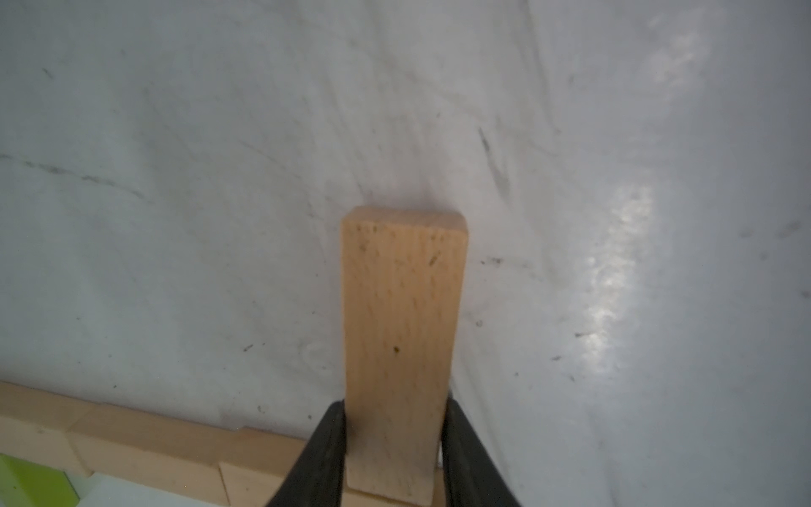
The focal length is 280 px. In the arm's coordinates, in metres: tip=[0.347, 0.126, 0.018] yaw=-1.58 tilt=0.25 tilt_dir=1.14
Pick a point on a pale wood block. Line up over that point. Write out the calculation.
Pale wood block: pixel (156, 451)
Where the gripper would land: (396, 415)
Gap right in the picture ≈ -0.096 m
Gap up in the picture ≈ -0.028 m
Picture right, in the arm's axes = (cos(yaw), sin(yaw)) = (cos(-1.58), sin(-1.58)) = (-0.009, -1.000)
Picture up, in the arm's axes = (-sin(yaw), cos(yaw)) = (1.000, -0.009)
Move = gap right × picture right + gap up × picture up = -0.096 × (-0.009, -1.000) + (-0.028) × (1.000, -0.009) = (-0.027, 0.096) m
New position = tip + move = (0.347, 0.126) + (-0.027, 0.096) = (0.320, 0.222) m
Length of the move = √((-0.027)² + 0.096²) = 0.100 m
Already lined up (within 0.02 m)? 0.100 ≥ 0.02, so no
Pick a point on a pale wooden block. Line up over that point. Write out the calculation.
Pale wooden block: pixel (404, 250)
Where the gripper would land: (396, 415)
Gap right in the picture ≈ 0.003 m
Gap up in the picture ≈ 0.059 m
Picture right, in the arm's axes = (cos(yaw), sin(yaw)) = (cos(-1.58), sin(-1.58)) = (-0.009, -1.000)
Picture up, in the arm's axes = (-sin(yaw), cos(yaw)) = (1.000, -0.009)
Move = gap right × picture right + gap up × picture up = 0.003 × (-0.009, -1.000) + 0.059 × (1.000, -0.009) = (0.059, -0.004) m
New position = tip + move = (0.347, 0.126) + (0.059, -0.004) = (0.406, 0.122) m
Length of the move = √(0.059² + (-0.004)²) = 0.059 m
Already lined up (within 0.02 m)? 0.059 ≥ 0.02, so no
